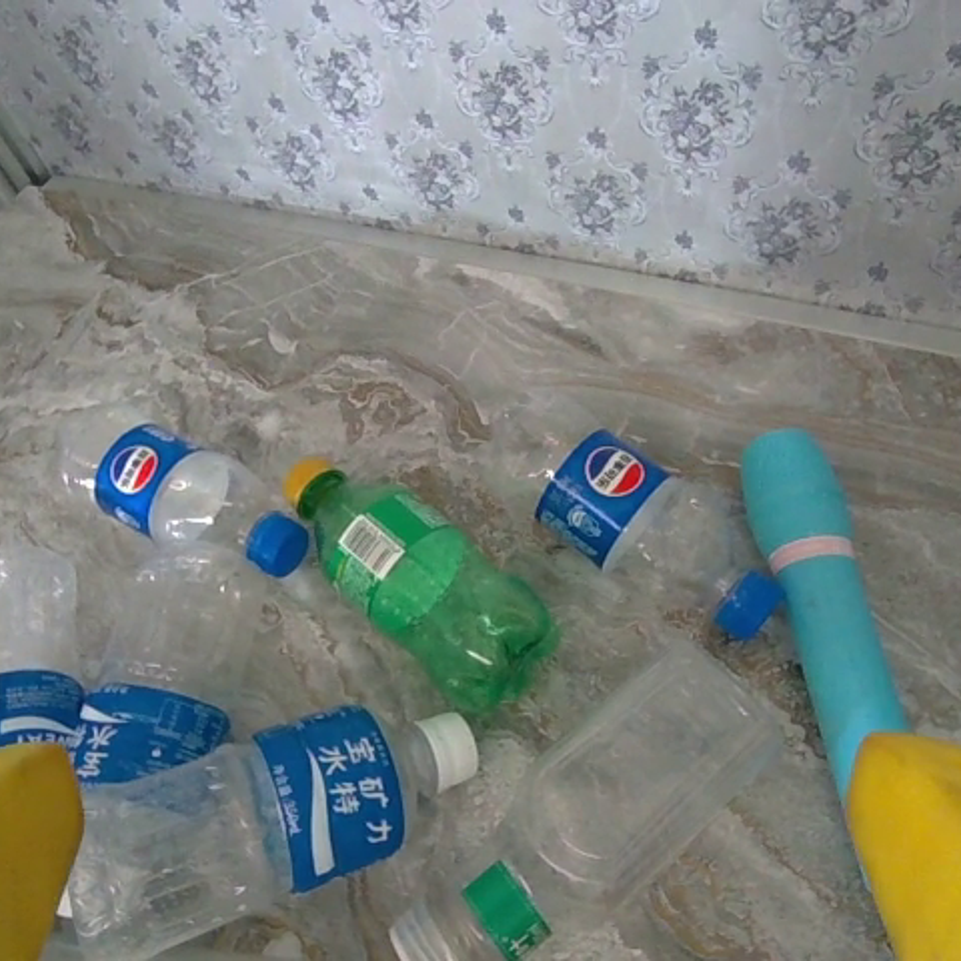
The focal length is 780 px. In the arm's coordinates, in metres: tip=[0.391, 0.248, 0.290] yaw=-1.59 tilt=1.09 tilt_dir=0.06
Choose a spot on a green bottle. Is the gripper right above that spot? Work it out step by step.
Green bottle: at (425, 589)
Going straight down, the gripper lands: below the image
Offset right in the image ~ -0.047 m
Offset up in the image ~ 0.142 m
Image right, in the arm's axes = (cos(yaw), sin(yaw)) = (cos(-1.59), sin(-1.59)) = (-0.019, -1.000)
Image up, in the arm's axes = (-sin(yaw), cos(yaw)) = (1.000, -0.019)
Move = offset right * image right + offset up * image up = -0.047 * (-0.019, -1.000) + 0.142 * (1.000, -0.019) = (0.143, 0.044) m
New position = tip + move = (0.391, 0.248) + (0.143, 0.044) = (0.534, 0.292) m
Distance to move = sqrt(0.143**2 + 0.044**2) = 0.150 m
Lined up (within 0.02 m)? 0.150 >= 0.02, so no
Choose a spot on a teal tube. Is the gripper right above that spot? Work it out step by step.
Teal tube: at (815, 581)
Going straight down, the gripper lands: below the image
Offset right in the image ~ 0.123 m
Offset up in the image ~ 0.139 m
Image right, in the arm's axes = (cos(yaw), sin(yaw)) = (cos(-1.59), sin(-1.59)) = (-0.019, -1.000)
Image up, in the arm's axes = (-sin(yaw), cos(yaw)) = (1.000, -0.019)
Move = offset right * image right + offset up * image up = 0.123 * (-0.019, -1.000) + 0.139 * (1.000, -0.019) = (0.137, -0.126) m
New position = tip + move = (0.391, 0.248) + (0.137, -0.126) = (0.528, 0.122) m
Distance to move = sqrt(0.137**2 + (-0.126)**2) = 0.186 m
Lined up (within 0.02 m)? 0.186 >= 0.02, so no
